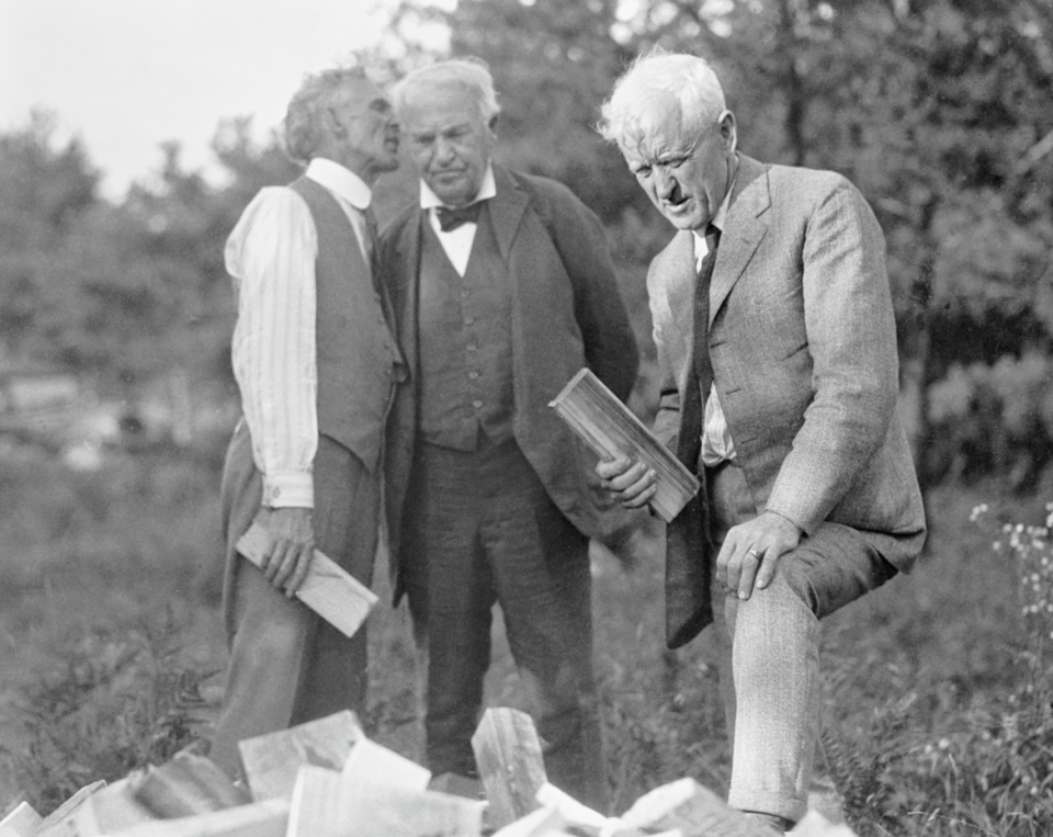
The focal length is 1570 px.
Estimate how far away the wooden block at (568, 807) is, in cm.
264.8
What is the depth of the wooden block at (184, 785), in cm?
271.5
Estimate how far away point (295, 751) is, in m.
2.805
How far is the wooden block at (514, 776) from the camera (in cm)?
279.7
